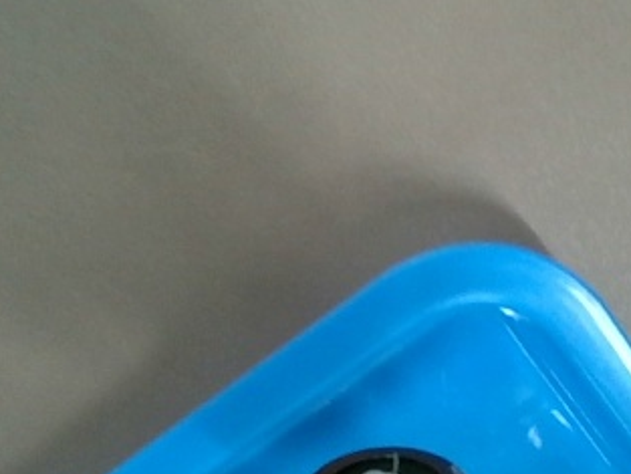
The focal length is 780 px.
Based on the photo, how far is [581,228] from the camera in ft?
0.649

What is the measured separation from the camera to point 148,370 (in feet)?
0.726

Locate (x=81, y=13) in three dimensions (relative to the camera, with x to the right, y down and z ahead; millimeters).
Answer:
(-56, -54, 205)

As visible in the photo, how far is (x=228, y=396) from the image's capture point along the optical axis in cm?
18.6

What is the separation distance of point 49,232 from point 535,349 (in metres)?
0.132

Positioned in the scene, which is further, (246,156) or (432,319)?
(246,156)

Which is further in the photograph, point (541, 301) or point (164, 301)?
point (164, 301)

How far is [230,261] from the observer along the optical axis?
8.35 inches

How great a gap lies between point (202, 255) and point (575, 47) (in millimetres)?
110

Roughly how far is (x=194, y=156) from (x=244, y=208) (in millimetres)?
18

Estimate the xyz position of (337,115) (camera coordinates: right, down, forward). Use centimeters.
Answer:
(0.6, -3.0, 20.1)

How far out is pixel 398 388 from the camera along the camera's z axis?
0.691 feet

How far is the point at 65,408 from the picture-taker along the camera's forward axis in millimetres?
226

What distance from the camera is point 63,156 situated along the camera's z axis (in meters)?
0.212

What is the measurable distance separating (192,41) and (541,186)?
0.095 meters

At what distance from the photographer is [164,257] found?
0.214 meters

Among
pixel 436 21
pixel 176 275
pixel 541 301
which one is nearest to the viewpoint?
pixel 541 301

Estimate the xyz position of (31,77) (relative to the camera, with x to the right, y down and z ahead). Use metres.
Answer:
(-0.070, -0.039, 0.209)

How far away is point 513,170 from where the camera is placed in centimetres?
19.7

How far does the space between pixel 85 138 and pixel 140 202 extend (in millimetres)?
21

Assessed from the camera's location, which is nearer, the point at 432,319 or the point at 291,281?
the point at 432,319

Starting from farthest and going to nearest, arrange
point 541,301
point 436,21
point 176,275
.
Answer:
point 176,275, point 436,21, point 541,301
